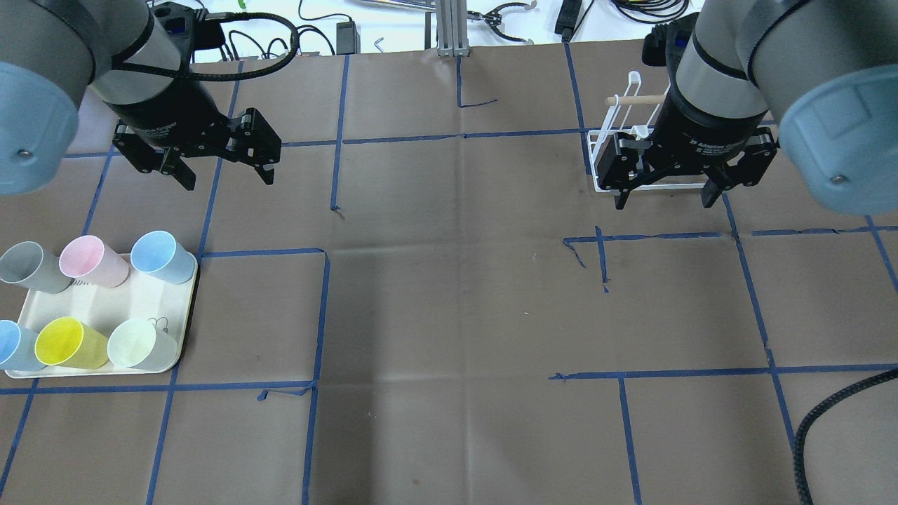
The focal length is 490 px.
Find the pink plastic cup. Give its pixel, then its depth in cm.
(85, 258), 86.2 cm
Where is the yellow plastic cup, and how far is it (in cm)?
(63, 341), 80.7 cm
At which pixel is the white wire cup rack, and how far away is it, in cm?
(631, 115), 97.5 cm
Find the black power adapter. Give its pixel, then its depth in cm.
(347, 37), 121.2 cm
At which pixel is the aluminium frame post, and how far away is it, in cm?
(452, 38), 102.7 cm
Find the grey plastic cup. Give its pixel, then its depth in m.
(24, 264), 0.860 m
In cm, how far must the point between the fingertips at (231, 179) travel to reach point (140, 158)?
9.2
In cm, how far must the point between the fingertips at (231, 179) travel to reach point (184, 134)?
13.0
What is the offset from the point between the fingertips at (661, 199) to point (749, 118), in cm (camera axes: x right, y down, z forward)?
0.3, -4.6, -15.5
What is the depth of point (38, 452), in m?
0.775
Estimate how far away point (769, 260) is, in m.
0.839
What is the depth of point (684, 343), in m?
0.795
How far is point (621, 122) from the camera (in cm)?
94.3
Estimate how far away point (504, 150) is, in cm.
95.9
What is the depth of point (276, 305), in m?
0.861
